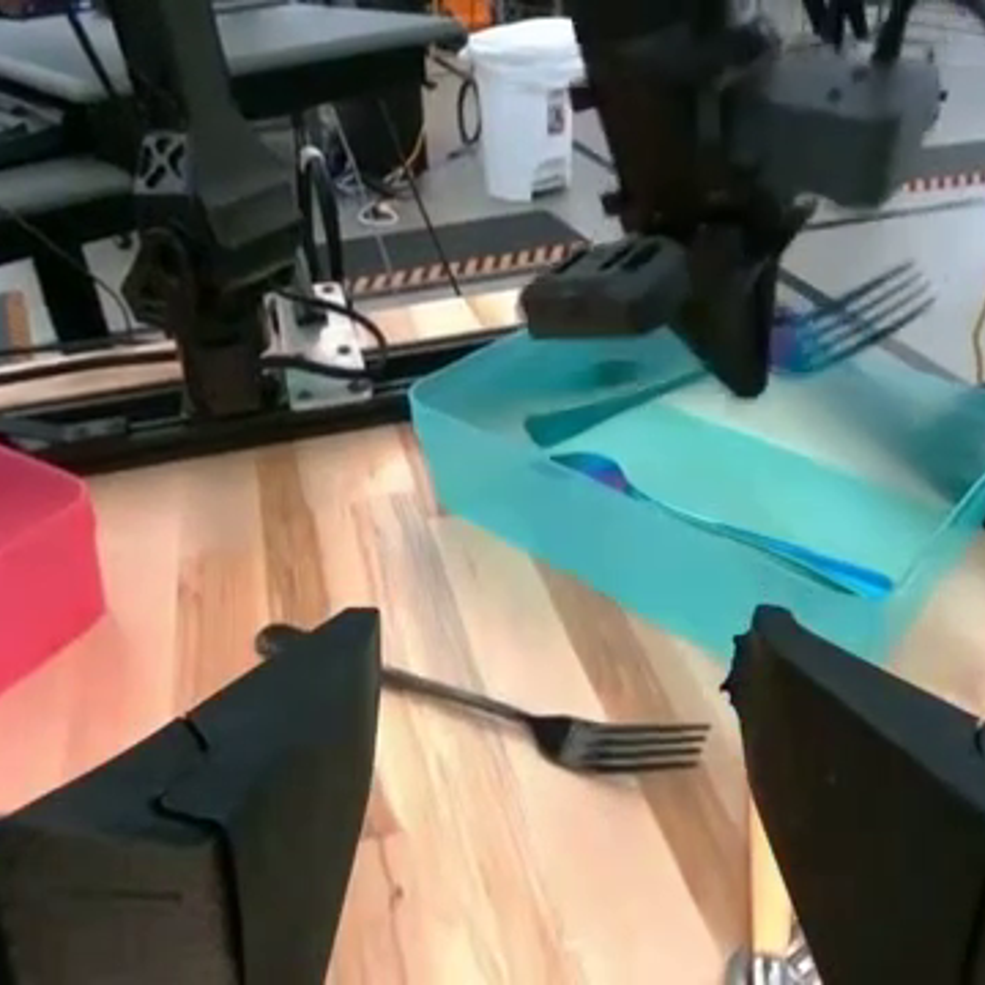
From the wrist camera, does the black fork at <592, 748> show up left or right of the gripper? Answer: right
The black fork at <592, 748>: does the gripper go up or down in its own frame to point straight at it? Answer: down
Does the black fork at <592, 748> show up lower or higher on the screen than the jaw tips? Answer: lower
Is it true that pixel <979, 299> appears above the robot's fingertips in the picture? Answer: yes
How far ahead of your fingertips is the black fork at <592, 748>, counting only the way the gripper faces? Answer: around 19.9 cm
